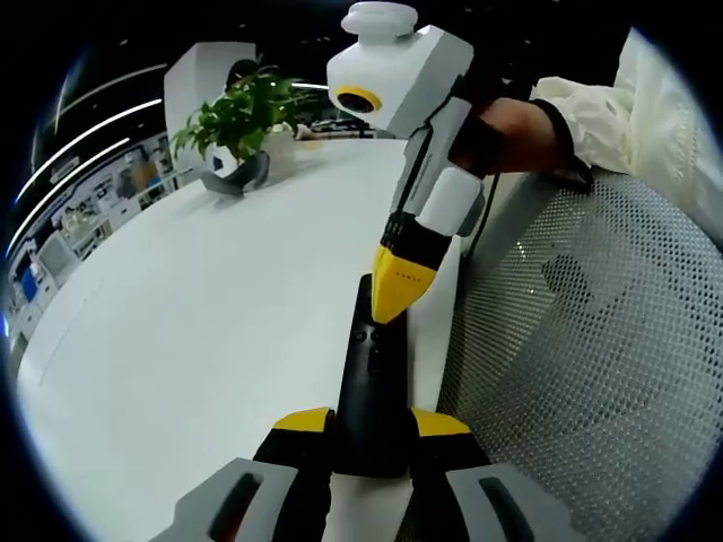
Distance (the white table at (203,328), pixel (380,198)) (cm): 32
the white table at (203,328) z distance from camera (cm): 17
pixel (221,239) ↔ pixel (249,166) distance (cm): 30
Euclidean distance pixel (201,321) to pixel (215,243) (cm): 16
